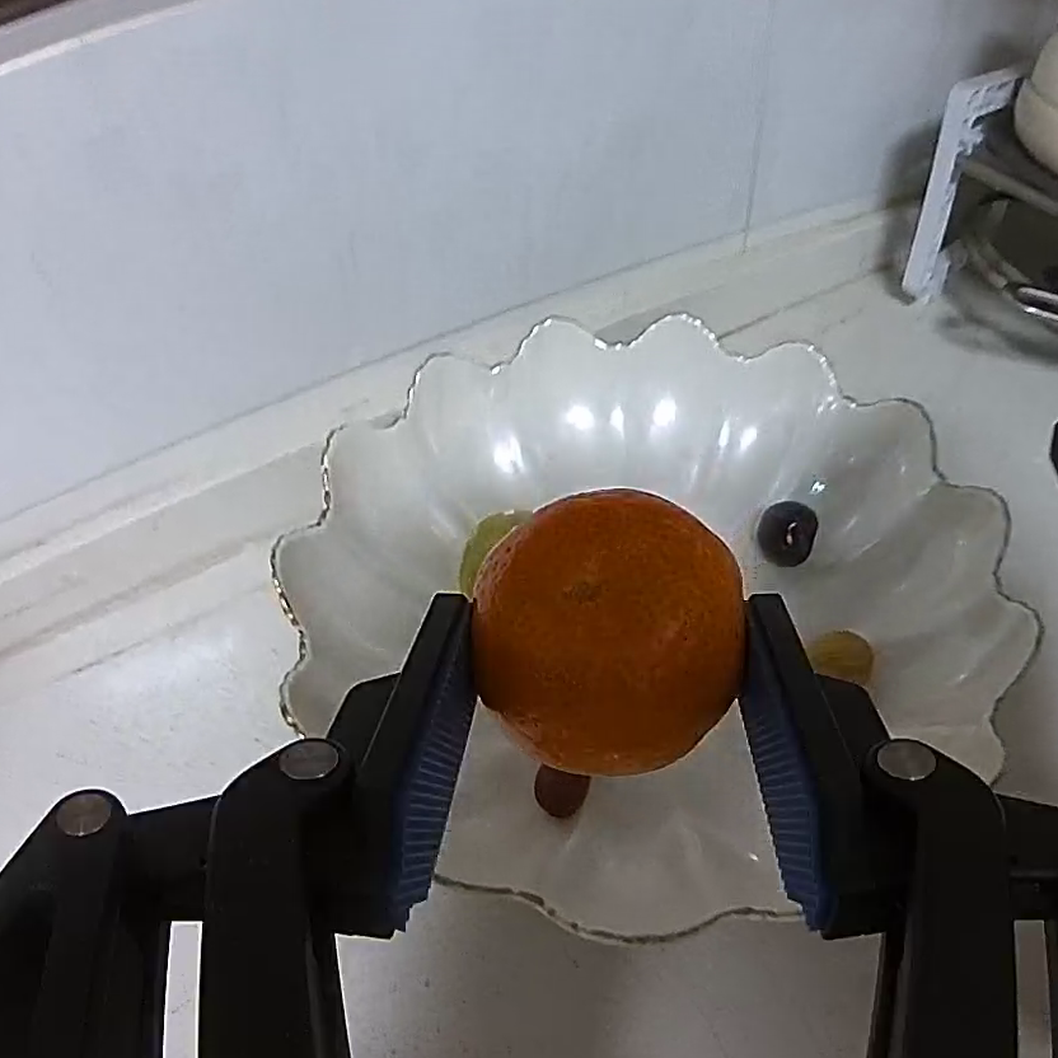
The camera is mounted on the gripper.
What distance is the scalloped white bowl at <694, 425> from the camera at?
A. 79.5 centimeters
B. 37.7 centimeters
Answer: B
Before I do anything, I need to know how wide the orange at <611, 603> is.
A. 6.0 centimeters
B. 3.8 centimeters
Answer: B
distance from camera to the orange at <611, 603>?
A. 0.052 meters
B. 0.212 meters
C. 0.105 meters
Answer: C
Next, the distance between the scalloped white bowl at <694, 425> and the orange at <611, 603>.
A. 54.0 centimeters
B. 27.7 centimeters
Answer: B
